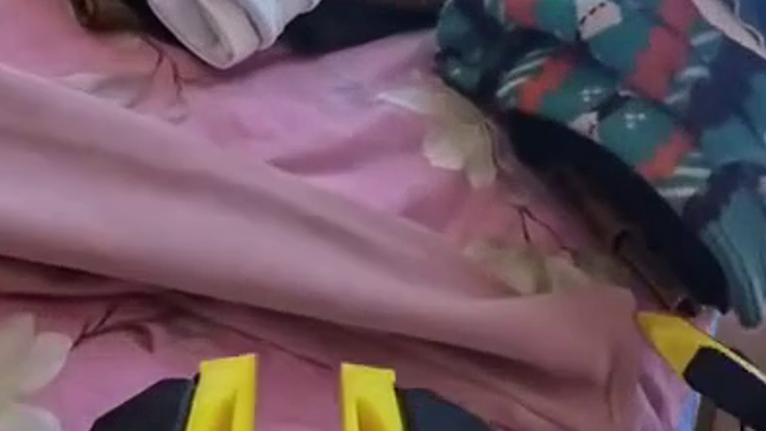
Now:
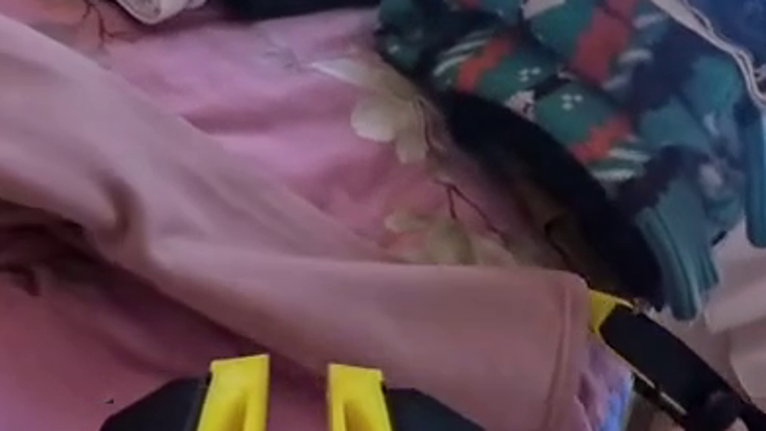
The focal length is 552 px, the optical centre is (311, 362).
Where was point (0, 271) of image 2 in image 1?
[117, 330]
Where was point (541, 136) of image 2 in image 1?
[607, 156]
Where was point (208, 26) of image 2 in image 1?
[278, 64]
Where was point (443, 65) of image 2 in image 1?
[506, 86]
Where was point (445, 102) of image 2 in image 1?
[508, 121]
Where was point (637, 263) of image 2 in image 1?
[705, 274]
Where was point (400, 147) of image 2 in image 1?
[471, 173]
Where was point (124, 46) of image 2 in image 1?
[200, 92]
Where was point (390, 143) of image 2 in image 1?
[462, 170]
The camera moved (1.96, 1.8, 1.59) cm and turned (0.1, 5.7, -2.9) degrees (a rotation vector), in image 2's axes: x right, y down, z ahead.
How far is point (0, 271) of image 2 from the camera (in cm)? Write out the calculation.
Same point in image 1: (117, 330)
Lens distortion: too large to triangulate
Estimated depth ≈ 19.2 cm
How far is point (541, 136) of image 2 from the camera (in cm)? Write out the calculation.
Same point in image 1: (607, 156)
Lens distortion: too large to triangulate
Estimated depth ≈ 30.7 cm
